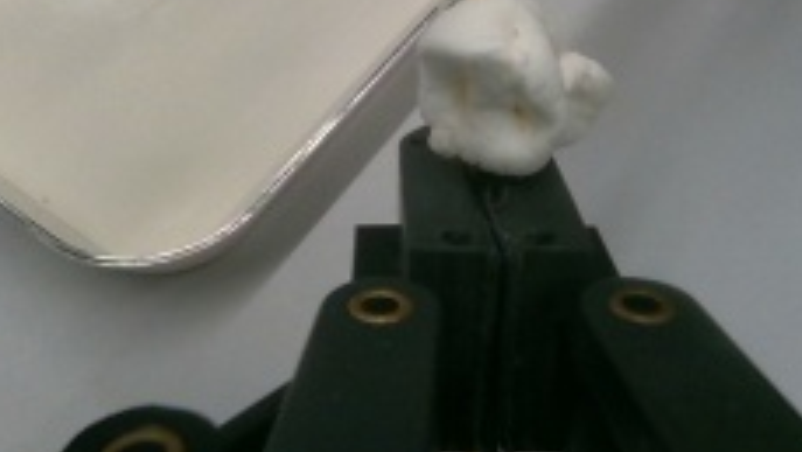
Would the white marshmallow at column 516, row 96 make it through a 50 mm-wide passage? Answer: yes
Work out how far the white marshmallow at column 516, row 96 is from the shallow white tray at column 117, row 19. Tell me briefly. Answer: ~156 mm
